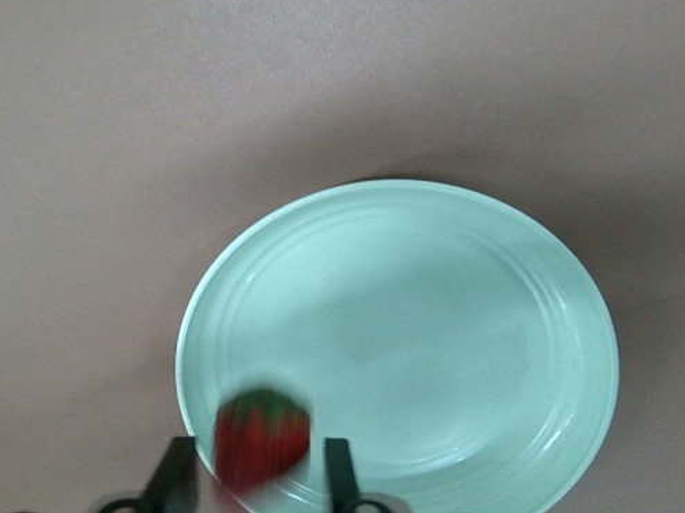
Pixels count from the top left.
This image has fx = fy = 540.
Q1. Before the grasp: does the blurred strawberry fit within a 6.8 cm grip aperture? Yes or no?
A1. Yes

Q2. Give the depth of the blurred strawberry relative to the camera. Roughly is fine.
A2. 23 cm

